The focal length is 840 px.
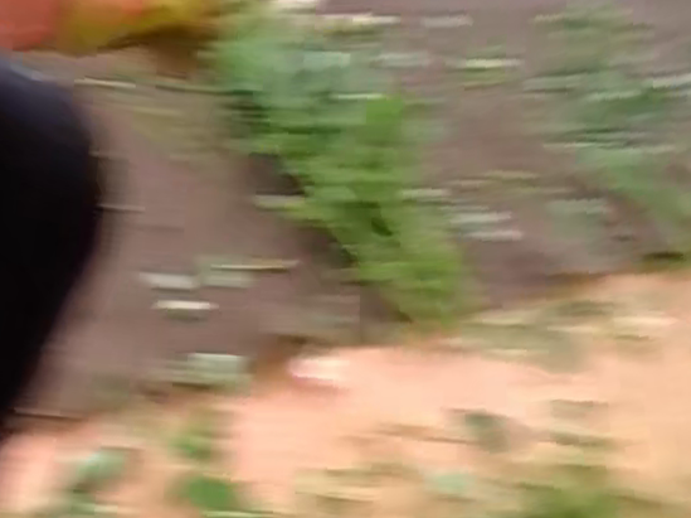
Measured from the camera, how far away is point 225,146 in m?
0.910

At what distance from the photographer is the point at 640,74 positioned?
1.042 m

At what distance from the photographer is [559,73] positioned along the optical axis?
3.401ft

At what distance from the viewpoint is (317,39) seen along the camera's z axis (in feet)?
3.296

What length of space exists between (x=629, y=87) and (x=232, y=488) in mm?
685

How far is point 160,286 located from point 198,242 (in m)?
0.068

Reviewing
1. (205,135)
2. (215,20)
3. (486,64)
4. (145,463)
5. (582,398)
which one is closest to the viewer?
(215,20)

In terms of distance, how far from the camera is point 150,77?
93.3 cm

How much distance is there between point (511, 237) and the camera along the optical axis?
87.4cm

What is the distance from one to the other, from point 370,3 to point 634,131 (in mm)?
372

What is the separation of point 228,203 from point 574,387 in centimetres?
38.9

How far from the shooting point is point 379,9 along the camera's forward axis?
42.82 inches

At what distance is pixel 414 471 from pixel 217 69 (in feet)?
1.696

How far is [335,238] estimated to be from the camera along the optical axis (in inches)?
32.56

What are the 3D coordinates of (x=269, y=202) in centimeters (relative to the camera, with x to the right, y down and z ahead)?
(-7.9, -5.9, 86.9)

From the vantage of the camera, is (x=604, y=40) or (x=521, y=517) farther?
(x=604, y=40)

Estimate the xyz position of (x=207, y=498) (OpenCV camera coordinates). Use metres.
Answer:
(-0.111, 0.191, 0.662)

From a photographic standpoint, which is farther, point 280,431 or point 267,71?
point 267,71

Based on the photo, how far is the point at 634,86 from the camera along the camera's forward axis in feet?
3.375

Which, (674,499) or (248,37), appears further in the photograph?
(248,37)

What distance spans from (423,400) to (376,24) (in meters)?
0.524

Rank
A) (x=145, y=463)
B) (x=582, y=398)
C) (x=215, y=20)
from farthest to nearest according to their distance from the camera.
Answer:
1. (x=582, y=398)
2. (x=145, y=463)
3. (x=215, y=20)

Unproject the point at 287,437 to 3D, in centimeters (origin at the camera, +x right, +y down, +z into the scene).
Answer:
(-4.9, 15.1, 70.4)
